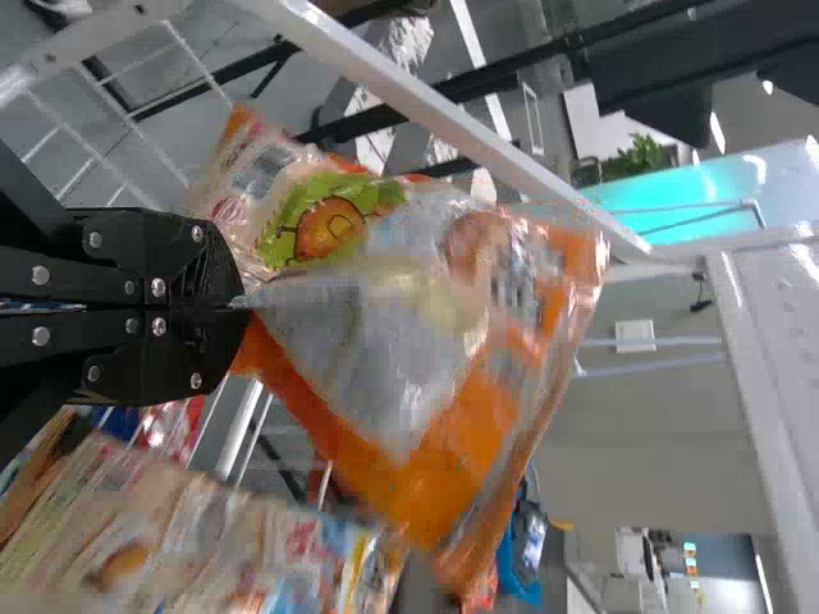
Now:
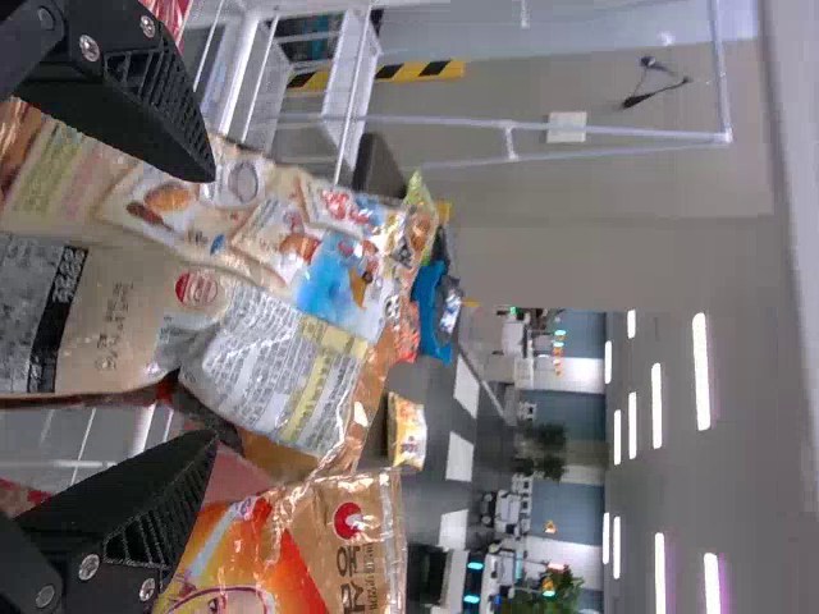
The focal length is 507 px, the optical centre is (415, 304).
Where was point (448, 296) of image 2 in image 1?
[530, 523]
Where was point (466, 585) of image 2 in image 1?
out of view
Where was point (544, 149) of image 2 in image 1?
[616, 361]
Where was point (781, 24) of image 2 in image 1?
[731, 335]
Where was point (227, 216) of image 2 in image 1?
[180, 575]
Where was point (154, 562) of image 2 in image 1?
on the gripper
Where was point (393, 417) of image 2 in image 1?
out of view
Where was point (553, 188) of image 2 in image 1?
[630, 400]
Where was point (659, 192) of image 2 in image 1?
hidden
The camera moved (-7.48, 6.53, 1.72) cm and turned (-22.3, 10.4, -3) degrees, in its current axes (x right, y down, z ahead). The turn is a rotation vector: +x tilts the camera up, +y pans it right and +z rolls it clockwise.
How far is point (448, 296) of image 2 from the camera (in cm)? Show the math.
Same point in image 1: (530, 523)
Lens distortion: small
Without the rotation = (530, 523) rotated by (22.3, -10.4, 3) degrees = (424, 314)
Shift in x = 424 - 448 = -24 px
Pixels from centre = 424 - 415 = 9 px
Depth = (focal length · move right - pixels from centre · move ahead) / shift = (507 · (-7.48) - 9 · 1.72) / (-24) = (-3792.36 - 15.48) / (-24) = -3807.84 / (-24) = 158.7 cm
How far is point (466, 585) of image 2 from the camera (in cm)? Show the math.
Same point in image 1: out of view, so can't triangulate
Depth by eye ≈ 463.3 cm
